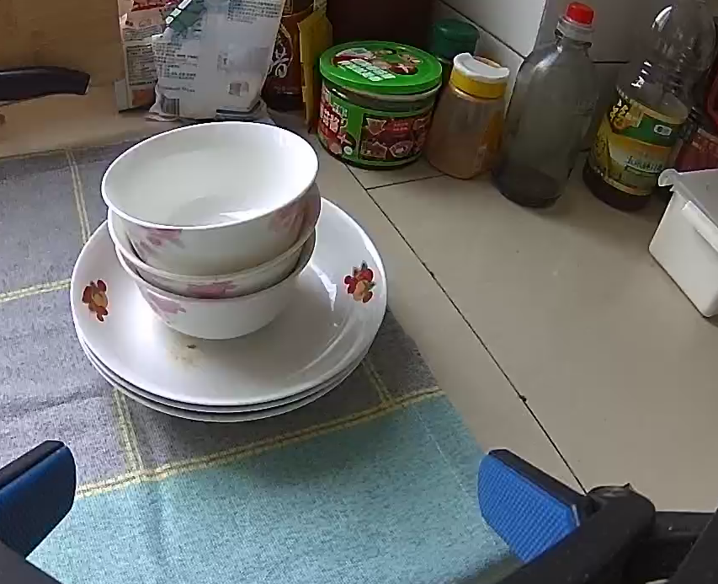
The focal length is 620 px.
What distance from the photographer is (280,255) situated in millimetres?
300

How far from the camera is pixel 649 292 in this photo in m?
0.469

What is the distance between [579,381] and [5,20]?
0.515 meters

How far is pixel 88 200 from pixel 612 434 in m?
0.407

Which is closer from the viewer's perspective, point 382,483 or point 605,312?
point 382,483

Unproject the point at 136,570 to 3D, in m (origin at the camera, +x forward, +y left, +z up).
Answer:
(0.268, 0.103, -0.134)

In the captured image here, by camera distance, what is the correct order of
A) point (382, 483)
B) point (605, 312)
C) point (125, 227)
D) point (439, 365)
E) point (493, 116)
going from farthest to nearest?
1. point (493, 116)
2. point (605, 312)
3. point (439, 365)
4. point (382, 483)
5. point (125, 227)

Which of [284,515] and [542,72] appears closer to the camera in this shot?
[284,515]

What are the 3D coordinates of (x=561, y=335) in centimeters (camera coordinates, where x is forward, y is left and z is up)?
(42.3, -14.1, -3.0)

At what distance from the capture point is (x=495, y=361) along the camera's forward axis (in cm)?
39.8

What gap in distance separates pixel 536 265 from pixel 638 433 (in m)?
0.154

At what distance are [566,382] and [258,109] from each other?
348 mm

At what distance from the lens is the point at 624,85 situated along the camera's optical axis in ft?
1.603

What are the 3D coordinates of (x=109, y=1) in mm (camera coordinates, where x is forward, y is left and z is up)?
(459, 202, 246)

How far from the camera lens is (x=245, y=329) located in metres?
0.332

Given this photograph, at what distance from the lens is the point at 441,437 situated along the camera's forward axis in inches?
13.72

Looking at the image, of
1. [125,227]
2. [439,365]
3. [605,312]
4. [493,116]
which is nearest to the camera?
[125,227]

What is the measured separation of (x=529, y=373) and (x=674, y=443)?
11.2 cm

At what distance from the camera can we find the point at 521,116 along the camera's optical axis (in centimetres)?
48.5

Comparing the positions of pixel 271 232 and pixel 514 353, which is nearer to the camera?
pixel 271 232

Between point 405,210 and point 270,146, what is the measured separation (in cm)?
17.6

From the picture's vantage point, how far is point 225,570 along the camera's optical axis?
277mm

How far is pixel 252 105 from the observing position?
536 millimetres
